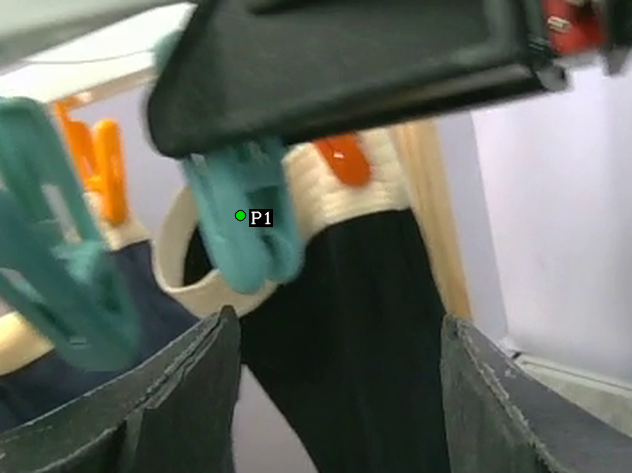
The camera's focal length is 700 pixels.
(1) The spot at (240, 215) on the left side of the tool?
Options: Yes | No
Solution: Yes
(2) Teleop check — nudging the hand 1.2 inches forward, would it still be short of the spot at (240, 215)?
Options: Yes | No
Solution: No
